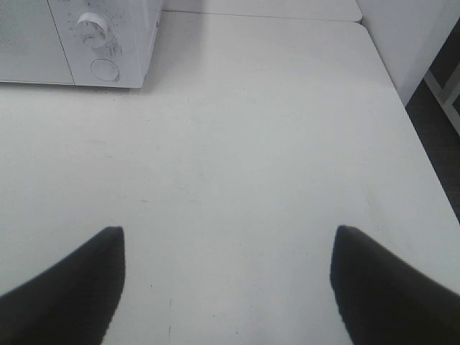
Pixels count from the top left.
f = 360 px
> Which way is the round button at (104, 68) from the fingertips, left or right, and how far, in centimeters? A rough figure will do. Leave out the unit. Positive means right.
-16
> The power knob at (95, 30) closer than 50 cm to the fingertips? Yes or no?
Yes.
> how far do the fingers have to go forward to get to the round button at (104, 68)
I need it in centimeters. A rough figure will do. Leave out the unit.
39
